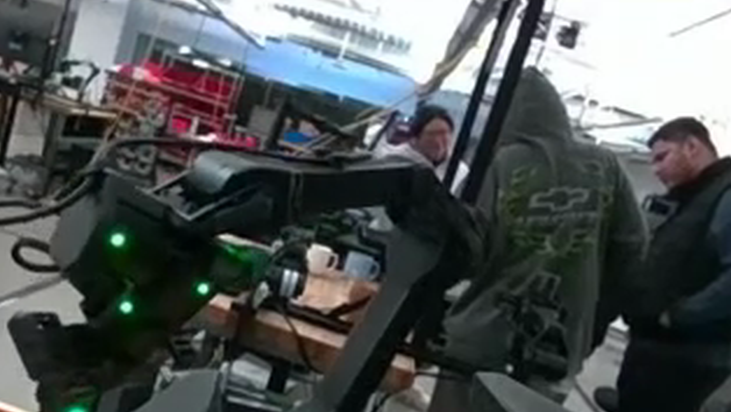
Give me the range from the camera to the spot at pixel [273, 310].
about 191.9 centimetres
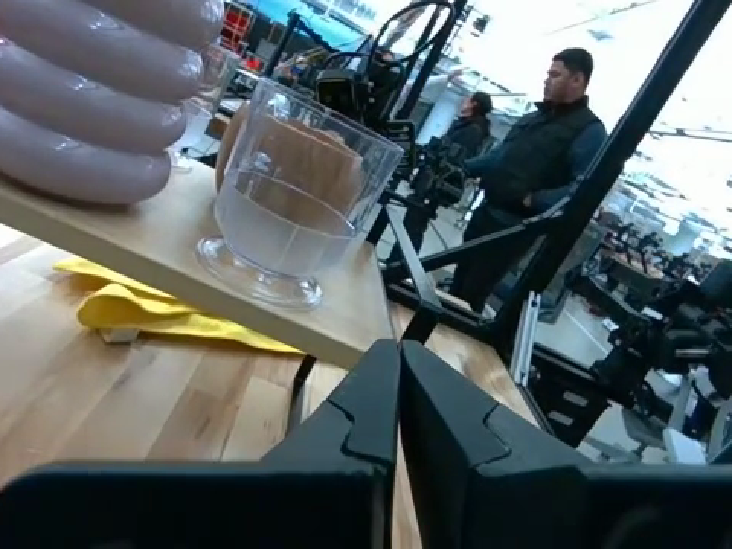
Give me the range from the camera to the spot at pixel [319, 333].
about 22.7 centimetres
